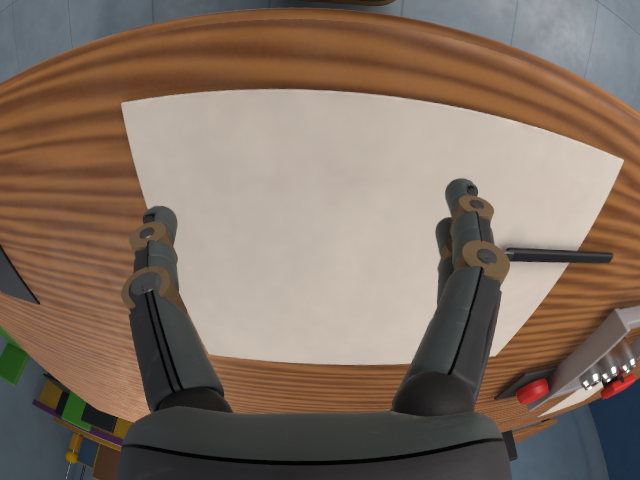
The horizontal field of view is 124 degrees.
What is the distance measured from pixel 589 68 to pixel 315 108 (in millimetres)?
1320

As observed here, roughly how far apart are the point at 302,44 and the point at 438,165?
12.5 cm

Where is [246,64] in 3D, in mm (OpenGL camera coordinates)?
(-46, 110, -160)

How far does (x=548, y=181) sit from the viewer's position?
200 mm

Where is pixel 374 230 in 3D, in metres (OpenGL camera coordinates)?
(0.045, 0.008, -0.239)

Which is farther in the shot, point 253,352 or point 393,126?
point 253,352

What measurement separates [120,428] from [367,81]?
11.280ft

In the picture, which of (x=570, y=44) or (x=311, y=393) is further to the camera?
(x=570, y=44)

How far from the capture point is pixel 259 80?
0.167 meters

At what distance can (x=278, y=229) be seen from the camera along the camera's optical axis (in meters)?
0.240

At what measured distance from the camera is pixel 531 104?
0.536ft

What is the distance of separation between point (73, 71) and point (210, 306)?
0.273 m

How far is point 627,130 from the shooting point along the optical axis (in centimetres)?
15.7

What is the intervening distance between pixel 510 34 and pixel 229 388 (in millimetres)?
1272

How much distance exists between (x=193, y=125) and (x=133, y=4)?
99.2 centimetres

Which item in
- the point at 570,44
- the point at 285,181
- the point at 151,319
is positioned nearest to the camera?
the point at 151,319

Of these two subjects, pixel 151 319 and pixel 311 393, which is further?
pixel 311 393

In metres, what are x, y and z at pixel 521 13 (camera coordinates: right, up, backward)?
(0.675, 0.759, -0.618)

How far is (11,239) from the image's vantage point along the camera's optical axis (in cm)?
26.1

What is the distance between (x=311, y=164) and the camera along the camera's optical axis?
0.203 m

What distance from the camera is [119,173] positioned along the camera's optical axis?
0.207 m

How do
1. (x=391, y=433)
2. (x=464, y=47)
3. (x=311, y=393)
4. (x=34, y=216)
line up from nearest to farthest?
(x=391, y=433)
(x=464, y=47)
(x=34, y=216)
(x=311, y=393)

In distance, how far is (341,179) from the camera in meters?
0.210
